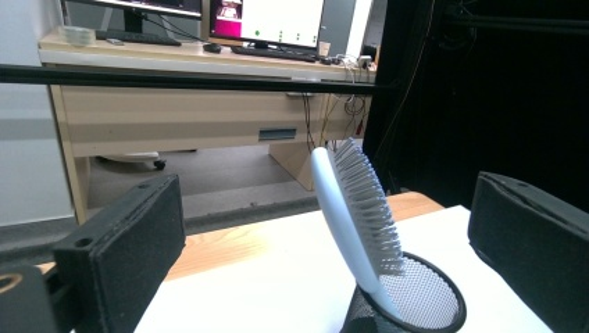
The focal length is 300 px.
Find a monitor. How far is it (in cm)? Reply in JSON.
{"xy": [263, 22], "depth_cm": 158.6}
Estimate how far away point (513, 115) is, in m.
1.192
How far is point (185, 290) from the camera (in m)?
0.329
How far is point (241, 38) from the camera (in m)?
1.578
